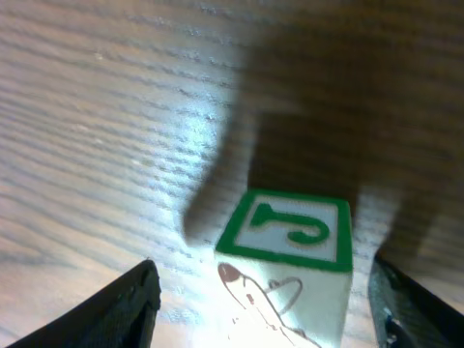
Query: From the gripper's perspective, how far above or below its aim is the whitish block?
A: up 28 millimetres
B: down 28 millimetres
Result: A
Query: What distance is the whitish block from the camera at?
A: 133 millimetres
B: 69 millimetres
C: 256 millimetres
Result: B
